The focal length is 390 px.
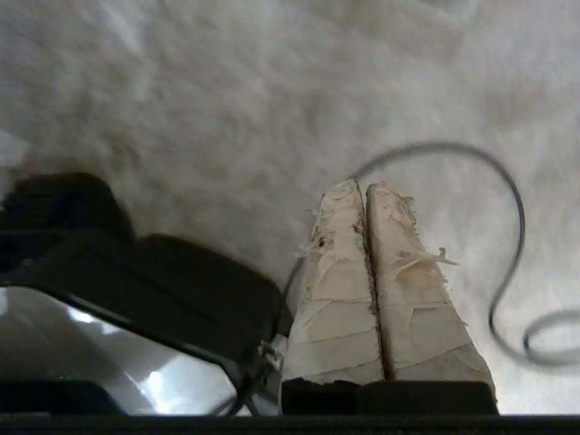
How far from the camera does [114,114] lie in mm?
470

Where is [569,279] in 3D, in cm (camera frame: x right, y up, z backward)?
(39.7, -8.8, -50.8)

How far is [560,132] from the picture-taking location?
0.414 m

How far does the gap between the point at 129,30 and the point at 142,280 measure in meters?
0.271

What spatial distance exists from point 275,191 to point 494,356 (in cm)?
44.6

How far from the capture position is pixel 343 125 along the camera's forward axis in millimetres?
441

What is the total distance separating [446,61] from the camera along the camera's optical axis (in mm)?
396

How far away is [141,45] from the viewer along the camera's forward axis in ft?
1.412

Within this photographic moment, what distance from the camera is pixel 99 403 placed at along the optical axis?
0.326m

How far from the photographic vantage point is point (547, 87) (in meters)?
0.394

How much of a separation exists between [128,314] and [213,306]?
0.077m

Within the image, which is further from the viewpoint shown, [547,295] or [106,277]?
[547,295]

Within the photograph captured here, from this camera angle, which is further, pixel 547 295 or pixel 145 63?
pixel 547 295

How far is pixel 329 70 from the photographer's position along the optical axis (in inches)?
16.39

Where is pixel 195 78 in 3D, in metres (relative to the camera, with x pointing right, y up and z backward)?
(-0.103, 0.153, -0.439)

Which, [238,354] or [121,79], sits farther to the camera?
[121,79]

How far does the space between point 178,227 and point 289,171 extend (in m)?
0.172
